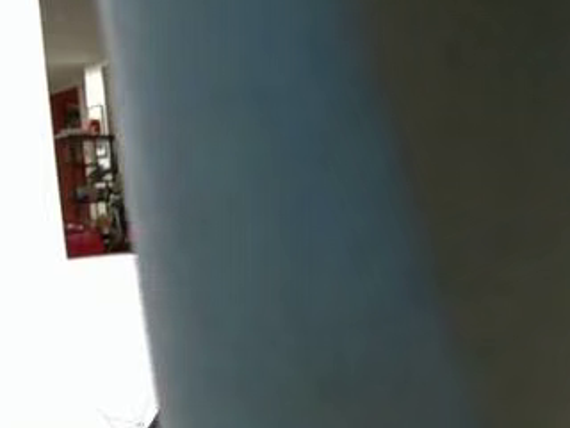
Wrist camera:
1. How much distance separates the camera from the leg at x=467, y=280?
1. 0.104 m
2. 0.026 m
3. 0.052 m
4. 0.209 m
3.
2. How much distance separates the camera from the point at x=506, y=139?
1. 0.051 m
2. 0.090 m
1.
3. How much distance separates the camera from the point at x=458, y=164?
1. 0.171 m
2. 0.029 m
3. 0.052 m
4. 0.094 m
3.
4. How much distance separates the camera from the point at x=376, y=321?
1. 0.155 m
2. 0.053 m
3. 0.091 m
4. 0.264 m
2.
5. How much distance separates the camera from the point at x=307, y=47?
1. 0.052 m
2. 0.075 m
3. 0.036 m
1.
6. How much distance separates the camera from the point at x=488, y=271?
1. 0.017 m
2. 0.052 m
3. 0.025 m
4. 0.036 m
2.
